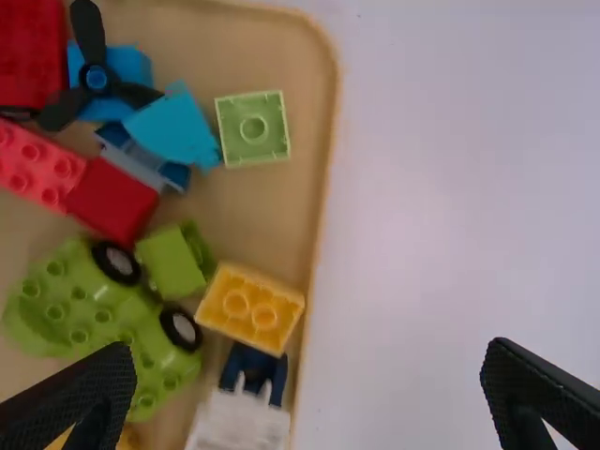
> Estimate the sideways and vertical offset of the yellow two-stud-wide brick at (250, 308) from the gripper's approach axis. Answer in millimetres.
It's 30 millimetres to the left and 48 millimetres down in the gripper's frame.
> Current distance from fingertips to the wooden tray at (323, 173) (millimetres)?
It's 124 millimetres.
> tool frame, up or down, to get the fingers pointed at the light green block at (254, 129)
In the end effector's frame, pointing straight at the light green block at (254, 129) requires the gripper to move up.
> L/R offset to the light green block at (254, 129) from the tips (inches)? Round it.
1 inch to the left, approximately.
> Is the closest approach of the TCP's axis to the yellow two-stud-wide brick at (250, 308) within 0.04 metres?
no
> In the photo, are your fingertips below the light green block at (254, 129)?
Yes.
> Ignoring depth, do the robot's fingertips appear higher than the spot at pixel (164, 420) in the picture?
Yes.
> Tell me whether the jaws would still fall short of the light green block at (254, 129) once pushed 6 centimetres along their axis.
yes
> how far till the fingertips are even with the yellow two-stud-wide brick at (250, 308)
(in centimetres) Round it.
I'd say 8 centimetres.
